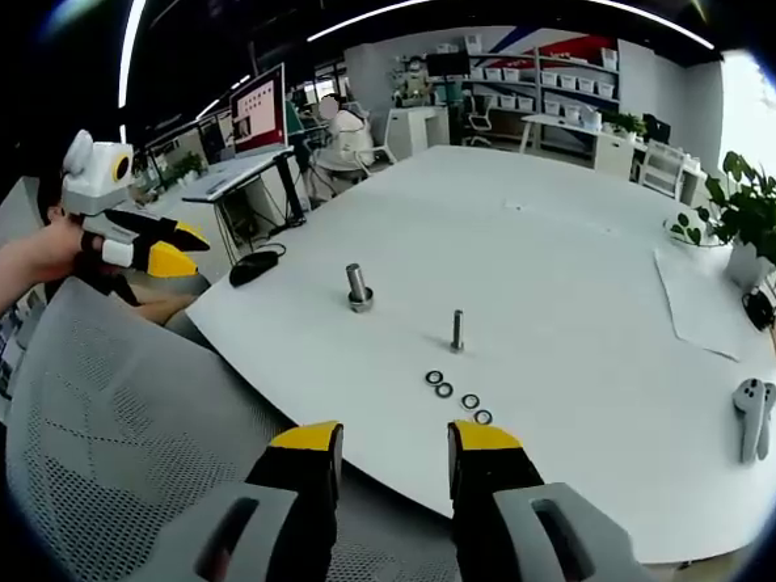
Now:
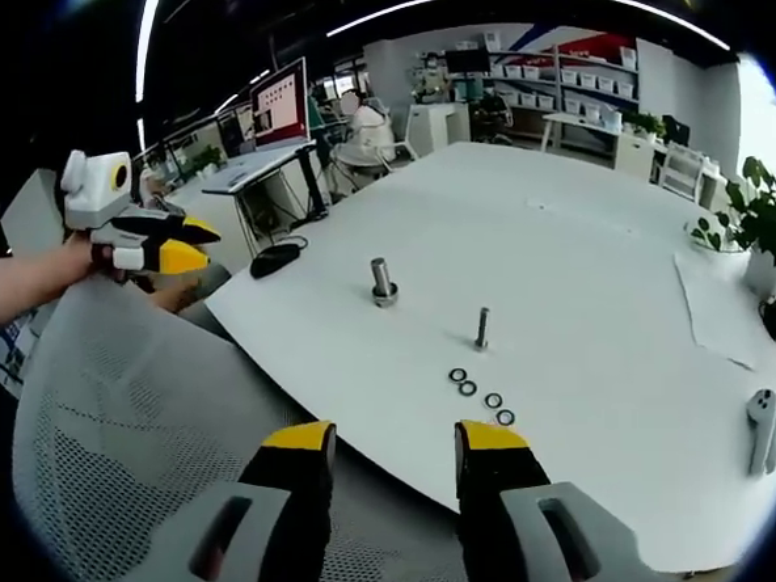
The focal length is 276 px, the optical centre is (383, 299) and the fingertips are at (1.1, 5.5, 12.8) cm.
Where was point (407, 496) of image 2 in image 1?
[392, 501]
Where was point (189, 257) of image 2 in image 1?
[178, 261]
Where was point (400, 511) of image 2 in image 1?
[386, 516]
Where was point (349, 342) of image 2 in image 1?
[327, 348]
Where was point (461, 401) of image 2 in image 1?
[438, 403]
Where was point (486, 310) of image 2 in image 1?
[460, 312]
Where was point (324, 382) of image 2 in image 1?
[304, 389]
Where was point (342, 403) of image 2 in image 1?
[323, 409]
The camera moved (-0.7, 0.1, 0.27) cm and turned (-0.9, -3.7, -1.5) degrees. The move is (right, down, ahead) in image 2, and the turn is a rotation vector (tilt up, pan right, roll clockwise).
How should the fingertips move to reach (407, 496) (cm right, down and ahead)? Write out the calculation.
Same point in image 1: (392, 501)
Lens distortion: too large to triangulate
Depth ≈ 20.4 cm
Right of the camera ≈ 2.1 cm
Down from the camera ≈ 17.9 cm
Offset = (right, down, depth) - fingertips = (2.1, 17.9, 20.4) - (1.1, 5.5, 12.8) = (1.0, 12.4, 7.6) cm
Would closing now pinch that exact spot? no
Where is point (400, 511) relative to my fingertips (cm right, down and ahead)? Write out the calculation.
Same point in image 1: (386, 516)
Lens distortion: too large to triangulate
Depth ≈ 19.3 cm
Right of the camera ≈ 1.5 cm
Down from the camera ≈ 19.1 cm
Offset = (right, down, depth) - fingertips = (1.5, 19.1, 19.3) - (1.1, 5.5, 12.8) = (0.4, 13.6, 6.5) cm
Would closing now pinch that exact spot? no
